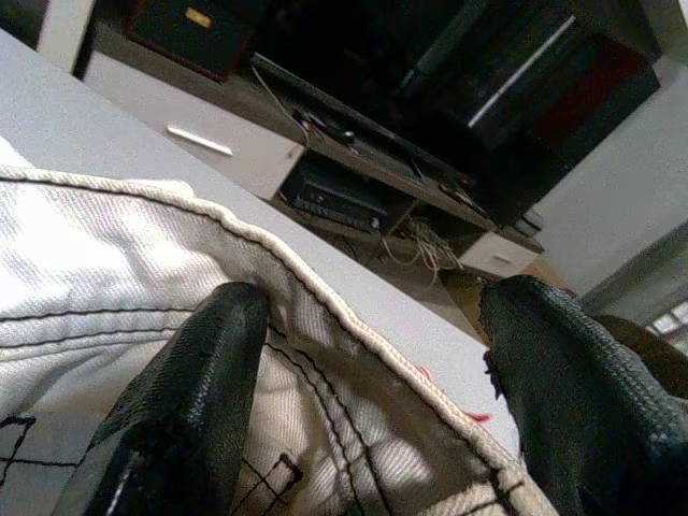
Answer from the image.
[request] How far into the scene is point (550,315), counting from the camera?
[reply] About 0.079 m.
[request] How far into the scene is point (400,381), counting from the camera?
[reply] About 0.076 m.
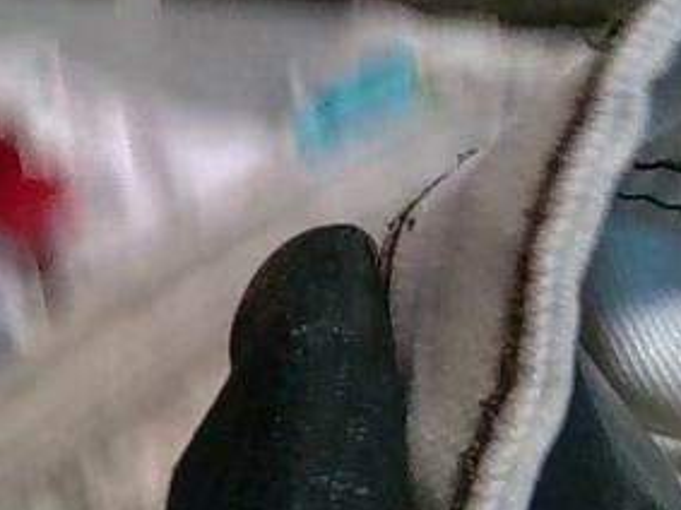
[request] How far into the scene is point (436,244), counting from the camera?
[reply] About 0.071 m.
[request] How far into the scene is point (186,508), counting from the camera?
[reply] About 0.064 m.
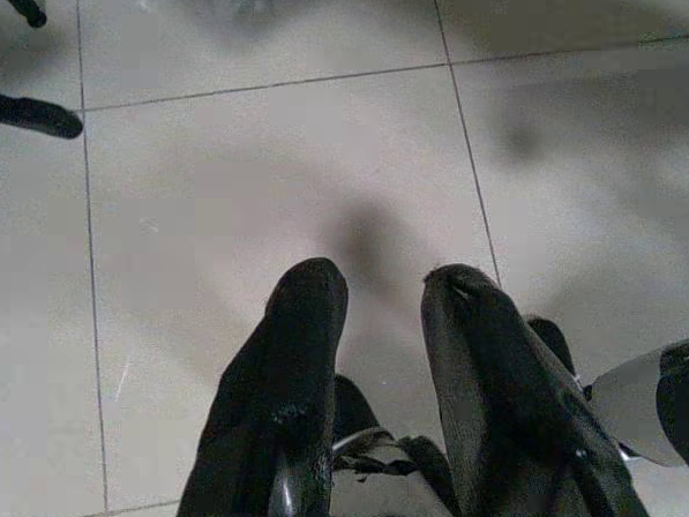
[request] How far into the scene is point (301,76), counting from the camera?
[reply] About 0.710 m.
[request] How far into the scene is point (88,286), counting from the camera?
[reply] About 0.638 m.
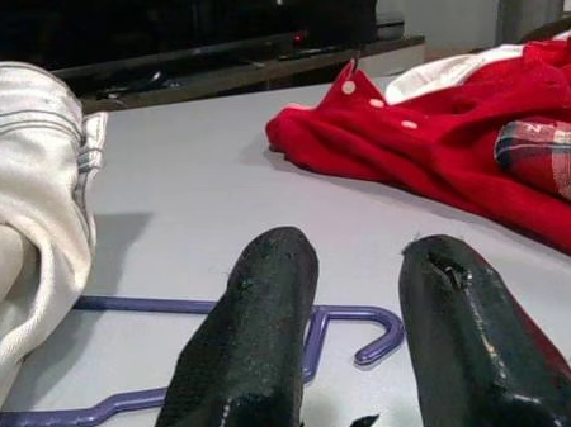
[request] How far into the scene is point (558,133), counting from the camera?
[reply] About 0.313 m.
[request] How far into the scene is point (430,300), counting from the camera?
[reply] About 0.076 m.
